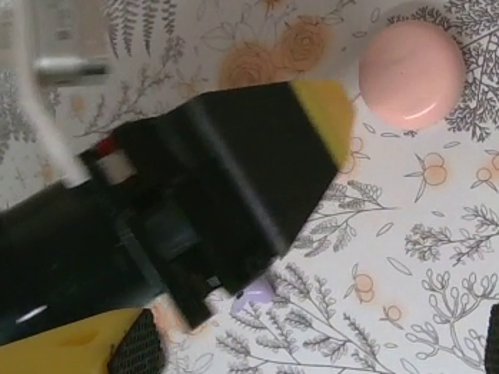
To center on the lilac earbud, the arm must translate left.
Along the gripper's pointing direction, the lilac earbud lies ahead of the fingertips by six inches.
